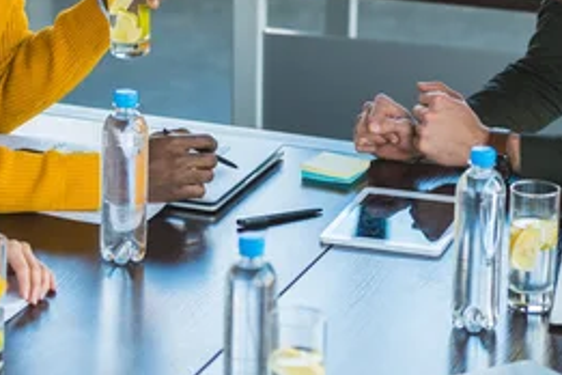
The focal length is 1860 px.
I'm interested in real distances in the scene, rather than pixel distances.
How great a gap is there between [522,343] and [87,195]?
23.8 inches

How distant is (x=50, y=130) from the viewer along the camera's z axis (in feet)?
8.62

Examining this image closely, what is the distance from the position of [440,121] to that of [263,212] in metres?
0.35

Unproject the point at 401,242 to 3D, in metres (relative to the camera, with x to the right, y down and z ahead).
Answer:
(0.14, 0.06, 2.20)

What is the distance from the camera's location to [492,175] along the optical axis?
1970 mm

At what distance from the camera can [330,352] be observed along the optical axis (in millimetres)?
1877

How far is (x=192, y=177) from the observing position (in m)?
2.27

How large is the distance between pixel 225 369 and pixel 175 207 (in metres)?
0.65

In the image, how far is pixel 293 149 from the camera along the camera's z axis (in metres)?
2.57

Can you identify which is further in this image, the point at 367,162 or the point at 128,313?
the point at 367,162

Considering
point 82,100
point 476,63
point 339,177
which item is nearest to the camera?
point 339,177

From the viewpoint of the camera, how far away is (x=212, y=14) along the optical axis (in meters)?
6.07

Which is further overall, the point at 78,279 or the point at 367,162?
the point at 367,162

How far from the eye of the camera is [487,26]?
6081 mm

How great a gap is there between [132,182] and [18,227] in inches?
7.1

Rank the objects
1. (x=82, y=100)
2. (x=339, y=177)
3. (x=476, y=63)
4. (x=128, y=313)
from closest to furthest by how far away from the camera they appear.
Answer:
(x=128, y=313), (x=339, y=177), (x=476, y=63), (x=82, y=100)

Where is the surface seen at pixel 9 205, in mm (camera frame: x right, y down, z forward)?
(-328, 22, 2252)

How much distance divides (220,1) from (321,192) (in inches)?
153

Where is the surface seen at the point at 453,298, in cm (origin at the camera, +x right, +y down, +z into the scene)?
(18, 12, 197)

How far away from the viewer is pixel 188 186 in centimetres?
227

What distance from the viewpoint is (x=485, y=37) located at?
5911 mm

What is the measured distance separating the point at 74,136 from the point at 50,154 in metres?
0.34

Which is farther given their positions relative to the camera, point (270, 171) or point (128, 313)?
point (270, 171)
